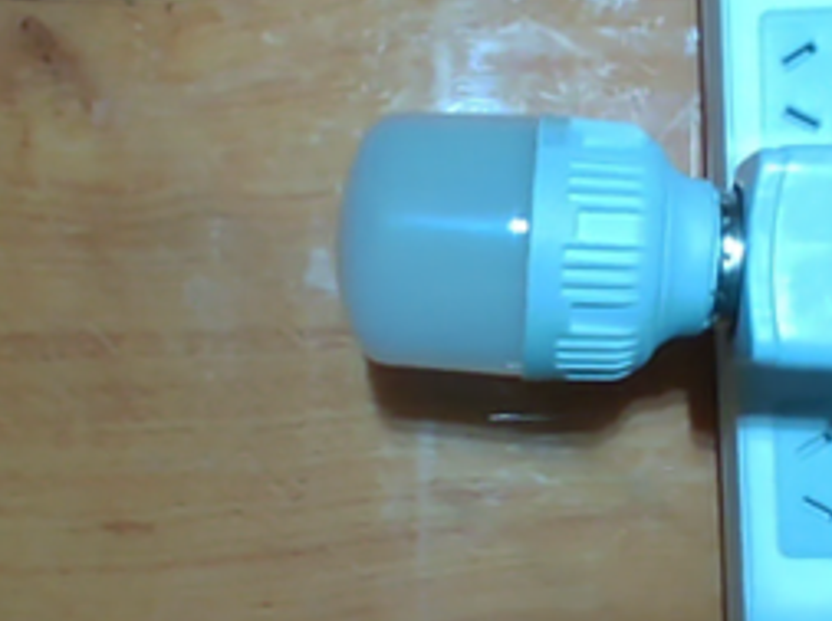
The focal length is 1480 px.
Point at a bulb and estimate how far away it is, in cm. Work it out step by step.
Pixel: (531, 251)
Opposite edges: (344, 233), (717, 259)
Size in pixels = √((717 - 344)² + (259 - 233)²) = 374 px
True size ≈ 6.8 cm
Distance = focal length · true size / size in pixels = 1480 · 6.8 / 374 = 26.9 cm
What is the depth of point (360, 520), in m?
0.348
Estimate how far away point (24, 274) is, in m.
0.351
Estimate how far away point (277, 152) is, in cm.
35.1
